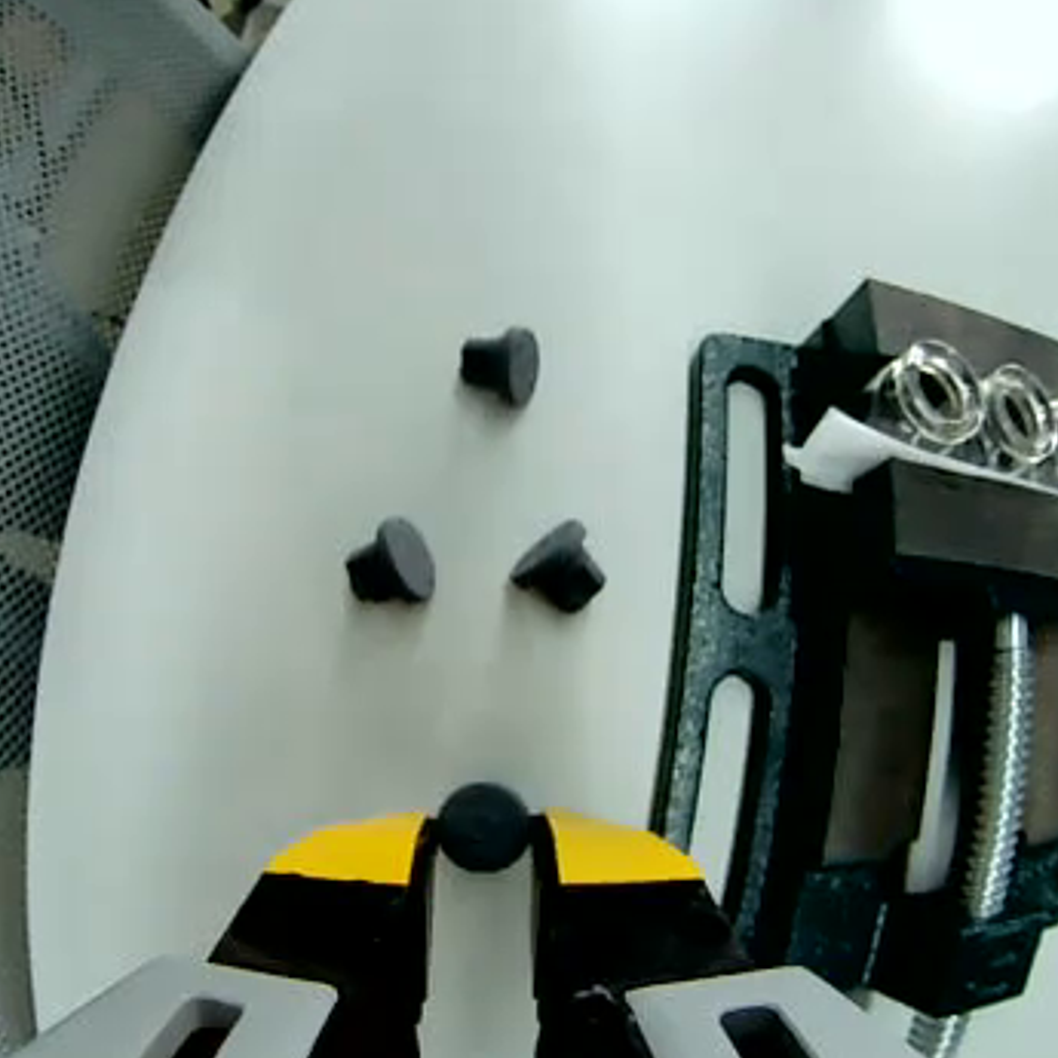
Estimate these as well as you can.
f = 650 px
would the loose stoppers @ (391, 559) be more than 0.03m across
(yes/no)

no

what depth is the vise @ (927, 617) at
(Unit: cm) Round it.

From the lens, the vise @ (927, 617) is about 11cm away.

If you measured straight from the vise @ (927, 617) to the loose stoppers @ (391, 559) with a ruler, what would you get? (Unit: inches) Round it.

The 3D distance between the vise @ (927, 617) and the loose stoppers @ (391, 559) comes to 5in.

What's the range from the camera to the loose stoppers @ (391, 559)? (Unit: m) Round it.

Along the camera's viewing axis, the loose stoppers @ (391, 559) is 0.13m out.

